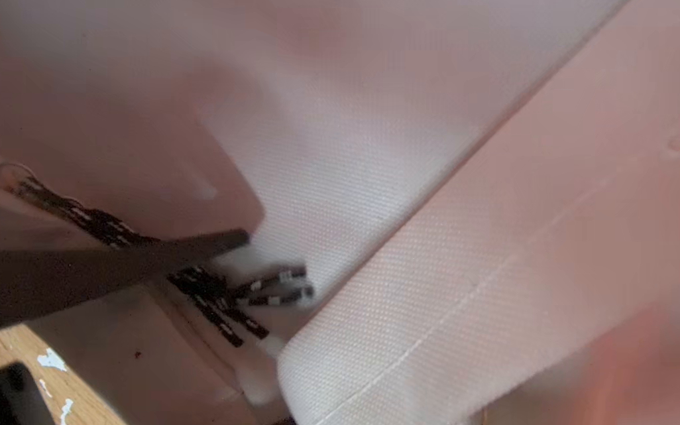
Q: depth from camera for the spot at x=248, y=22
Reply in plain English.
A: I'd say 0.117 m.
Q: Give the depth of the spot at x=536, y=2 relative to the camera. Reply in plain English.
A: The spot at x=536, y=2 sits about 0.086 m away.
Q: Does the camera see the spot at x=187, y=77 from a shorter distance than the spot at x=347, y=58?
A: No.
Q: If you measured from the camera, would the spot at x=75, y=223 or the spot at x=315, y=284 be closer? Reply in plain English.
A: That would be the spot at x=315, y=284.
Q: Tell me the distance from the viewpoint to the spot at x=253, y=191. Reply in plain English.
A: About 0.133 m from the camera.
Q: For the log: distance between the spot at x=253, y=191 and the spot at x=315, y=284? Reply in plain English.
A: Roughly 0.030 m in a straight line.
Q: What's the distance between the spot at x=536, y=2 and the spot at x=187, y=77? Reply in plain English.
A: I get 0.090 m.
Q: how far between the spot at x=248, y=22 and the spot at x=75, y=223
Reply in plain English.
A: Roughly 0.088 m in a straight line.
